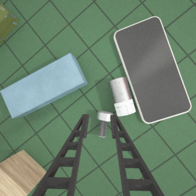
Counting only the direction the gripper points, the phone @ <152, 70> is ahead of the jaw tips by 79 millimetres.
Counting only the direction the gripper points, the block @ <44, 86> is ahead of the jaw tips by 64 millimetres.
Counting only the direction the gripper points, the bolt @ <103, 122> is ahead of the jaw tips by 46 millimetres.
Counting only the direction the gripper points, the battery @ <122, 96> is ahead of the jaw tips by 51 millimetres.
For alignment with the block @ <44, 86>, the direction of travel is left.
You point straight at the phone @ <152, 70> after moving 73 millimetres right and 23 millimetres up.
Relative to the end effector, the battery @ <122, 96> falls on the right.
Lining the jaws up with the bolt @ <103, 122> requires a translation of 6 millimetres right and 42 millimetres down.
